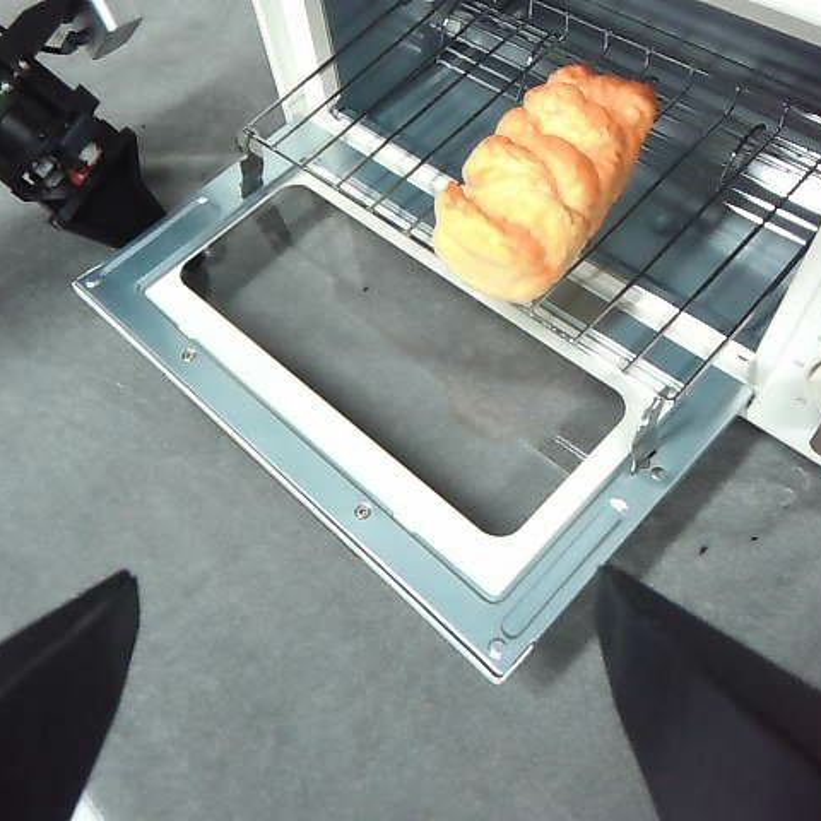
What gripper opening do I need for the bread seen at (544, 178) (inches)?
~2.2 in
